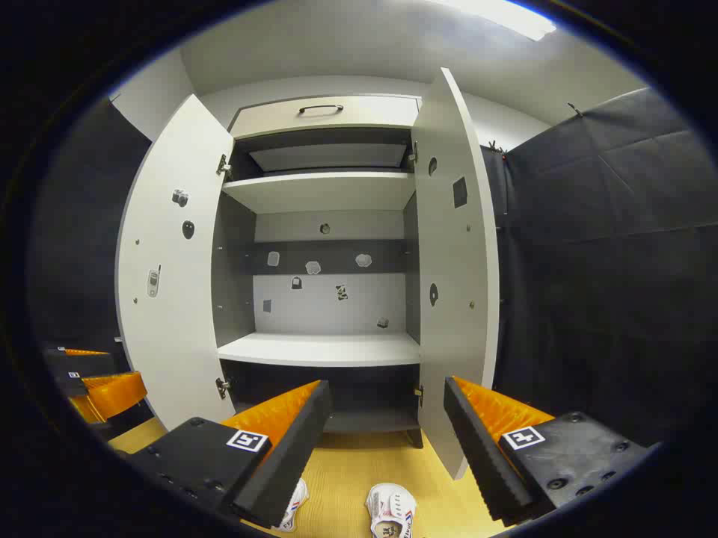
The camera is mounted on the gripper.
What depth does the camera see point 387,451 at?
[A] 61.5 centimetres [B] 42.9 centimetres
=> B
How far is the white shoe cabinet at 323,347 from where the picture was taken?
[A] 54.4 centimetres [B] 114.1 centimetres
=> A
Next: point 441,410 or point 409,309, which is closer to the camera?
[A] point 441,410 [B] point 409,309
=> A
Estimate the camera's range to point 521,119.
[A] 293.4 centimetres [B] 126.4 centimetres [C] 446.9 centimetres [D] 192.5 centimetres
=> B
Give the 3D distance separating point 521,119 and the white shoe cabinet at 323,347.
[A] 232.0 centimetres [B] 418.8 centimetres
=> A
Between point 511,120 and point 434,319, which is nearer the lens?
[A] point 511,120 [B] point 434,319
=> B
